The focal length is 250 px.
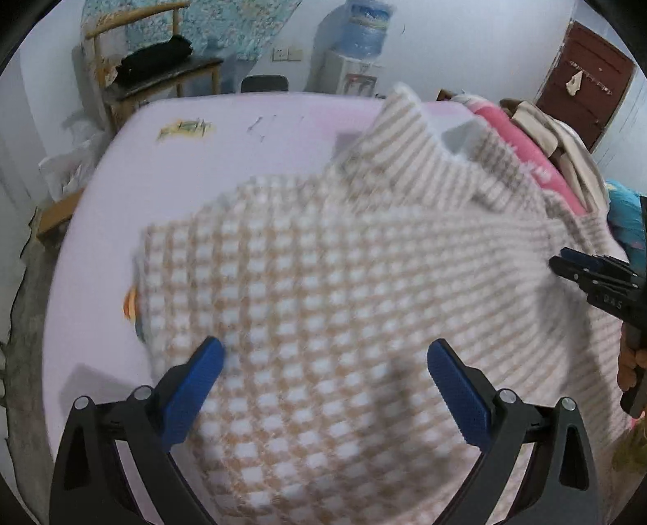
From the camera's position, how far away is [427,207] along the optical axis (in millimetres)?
176

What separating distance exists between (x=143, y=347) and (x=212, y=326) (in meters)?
0.052

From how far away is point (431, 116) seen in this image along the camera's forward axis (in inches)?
13.20

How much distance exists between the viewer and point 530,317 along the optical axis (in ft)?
0.439

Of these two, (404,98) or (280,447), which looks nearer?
(280,447)

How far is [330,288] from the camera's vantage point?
0.410 feet

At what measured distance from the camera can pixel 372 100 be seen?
13.25 inches

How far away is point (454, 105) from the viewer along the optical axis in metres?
0.371

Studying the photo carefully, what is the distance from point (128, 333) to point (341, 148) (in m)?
0.237

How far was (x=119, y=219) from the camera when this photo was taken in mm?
146

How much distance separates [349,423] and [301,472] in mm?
30

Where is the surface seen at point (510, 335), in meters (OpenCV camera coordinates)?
(0.121, 0.046, 0.126)

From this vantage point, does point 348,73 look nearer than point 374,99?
No

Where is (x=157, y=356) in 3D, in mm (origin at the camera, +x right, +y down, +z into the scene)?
(-77, 42, 93)

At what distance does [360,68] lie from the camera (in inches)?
41.98

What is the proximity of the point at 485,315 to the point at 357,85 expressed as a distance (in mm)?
1477

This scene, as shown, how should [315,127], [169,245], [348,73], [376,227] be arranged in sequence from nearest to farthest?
[169,245]
[376,227]
[315,127]
[348,73]

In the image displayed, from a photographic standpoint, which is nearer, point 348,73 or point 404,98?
point 404,98

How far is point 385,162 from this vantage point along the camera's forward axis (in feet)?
0.584

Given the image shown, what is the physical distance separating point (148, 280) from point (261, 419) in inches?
3.46

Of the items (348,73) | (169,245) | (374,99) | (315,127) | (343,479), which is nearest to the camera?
(343,479)

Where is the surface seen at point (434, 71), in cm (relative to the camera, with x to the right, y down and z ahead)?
(75.0, -131.2, 123.9)

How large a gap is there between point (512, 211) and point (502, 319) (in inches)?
5.57
